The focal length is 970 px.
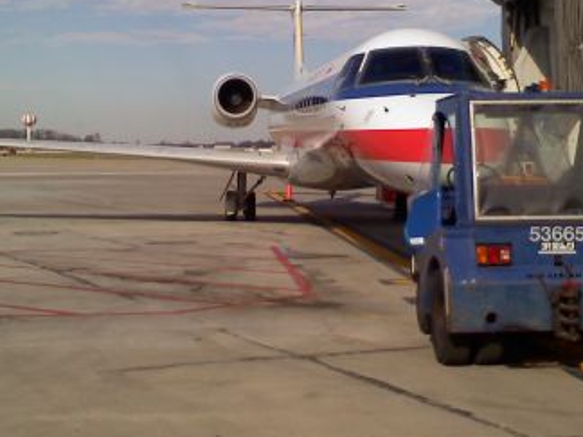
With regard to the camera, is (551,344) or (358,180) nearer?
(551,344)

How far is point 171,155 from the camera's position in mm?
21689

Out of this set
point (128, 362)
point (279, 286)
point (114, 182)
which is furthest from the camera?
point (114, 182)

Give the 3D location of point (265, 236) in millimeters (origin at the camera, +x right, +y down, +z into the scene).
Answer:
(-493, 334, 18534)

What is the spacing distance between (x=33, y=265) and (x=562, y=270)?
8.75 metres

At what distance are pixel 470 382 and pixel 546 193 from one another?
1.55 metres

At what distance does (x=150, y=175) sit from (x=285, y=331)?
167 feet

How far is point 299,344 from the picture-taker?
8.25m

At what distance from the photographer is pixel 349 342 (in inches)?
328

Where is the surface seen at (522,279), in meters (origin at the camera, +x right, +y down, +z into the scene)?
(1.64, 0.43, 6.93)

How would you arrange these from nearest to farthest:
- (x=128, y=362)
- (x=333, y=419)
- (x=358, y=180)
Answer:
(x=333, y=419) → (x=128, y=362) → (x=358, y=180)

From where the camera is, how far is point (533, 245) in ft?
23.0

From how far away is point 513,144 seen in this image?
7324mm

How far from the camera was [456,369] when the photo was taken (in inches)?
283

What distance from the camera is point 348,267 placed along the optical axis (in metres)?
14.0

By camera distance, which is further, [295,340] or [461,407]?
[295,340]

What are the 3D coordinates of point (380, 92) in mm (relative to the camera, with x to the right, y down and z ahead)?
(1332, -1883, 14457)

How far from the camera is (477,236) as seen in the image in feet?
23.1

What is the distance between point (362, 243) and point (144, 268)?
4987mm

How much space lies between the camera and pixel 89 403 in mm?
6348

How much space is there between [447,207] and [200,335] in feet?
8.14

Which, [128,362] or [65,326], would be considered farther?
[65,326]

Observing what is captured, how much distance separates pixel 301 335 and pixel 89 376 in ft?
7.19
